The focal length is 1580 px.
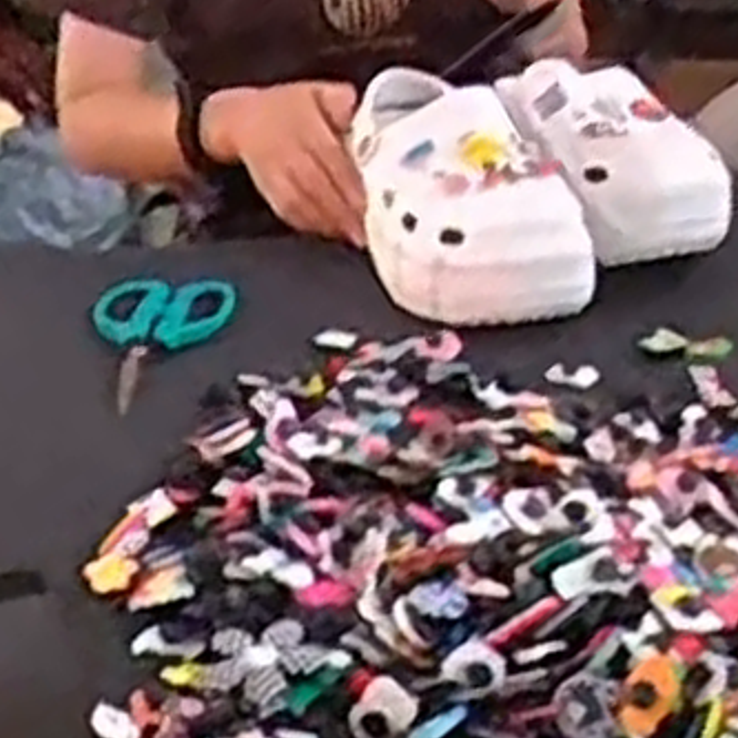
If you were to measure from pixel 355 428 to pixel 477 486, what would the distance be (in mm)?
88

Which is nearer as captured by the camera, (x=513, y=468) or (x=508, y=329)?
(x=513, y=468)

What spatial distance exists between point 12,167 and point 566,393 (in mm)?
1685

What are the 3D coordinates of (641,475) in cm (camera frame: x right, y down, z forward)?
(13.1, 5.1, 76.3)

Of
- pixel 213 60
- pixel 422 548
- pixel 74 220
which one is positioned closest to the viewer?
pixel 422 548

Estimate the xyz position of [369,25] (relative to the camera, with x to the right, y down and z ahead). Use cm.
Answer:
(0.0, -26.8, 123.3)

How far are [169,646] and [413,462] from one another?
0.160m

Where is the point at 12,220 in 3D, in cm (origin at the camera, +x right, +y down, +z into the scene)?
(-54.6, -22.7, 240.2)

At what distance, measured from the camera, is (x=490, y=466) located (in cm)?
75.1

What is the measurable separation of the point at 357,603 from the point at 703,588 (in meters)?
0.147

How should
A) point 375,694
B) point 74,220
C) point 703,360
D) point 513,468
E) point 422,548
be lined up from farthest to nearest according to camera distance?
point 74,220, point 703,360, point 513,468, point 422,548, point 375,694

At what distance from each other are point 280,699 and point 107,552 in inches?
5.38

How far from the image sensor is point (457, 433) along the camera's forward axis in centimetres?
80.0

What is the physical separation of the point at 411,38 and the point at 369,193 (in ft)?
0.997

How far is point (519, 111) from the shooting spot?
39.03 inches

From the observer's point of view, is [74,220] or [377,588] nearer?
[377,588]

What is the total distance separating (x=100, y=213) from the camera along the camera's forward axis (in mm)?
2421

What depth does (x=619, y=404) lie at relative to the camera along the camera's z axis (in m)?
0.852

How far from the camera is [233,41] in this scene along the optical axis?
1311 millimetres

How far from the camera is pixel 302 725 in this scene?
623mm

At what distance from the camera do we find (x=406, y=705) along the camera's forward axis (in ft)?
2.031

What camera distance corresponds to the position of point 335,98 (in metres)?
1.030

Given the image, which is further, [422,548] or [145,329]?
[145,329]
